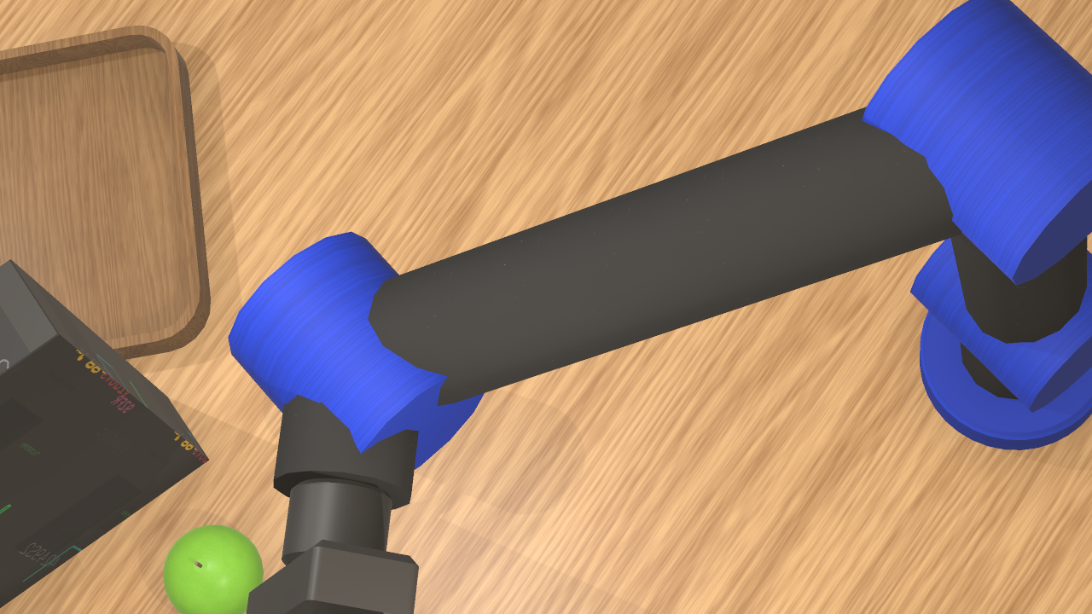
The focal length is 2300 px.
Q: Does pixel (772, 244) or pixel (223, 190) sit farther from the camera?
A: pixel (223, 190)
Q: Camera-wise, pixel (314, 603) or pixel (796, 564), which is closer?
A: pixel (314, 603)
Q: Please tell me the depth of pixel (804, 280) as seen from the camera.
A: 109.8 centimetres
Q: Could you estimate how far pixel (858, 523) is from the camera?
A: 150.1 centimetres
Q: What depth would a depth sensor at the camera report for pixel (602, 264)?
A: 111.2 centimetres
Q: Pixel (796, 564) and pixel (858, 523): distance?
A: 4.9 centimetres
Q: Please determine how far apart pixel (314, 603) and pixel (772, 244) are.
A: 27.5 centimetres
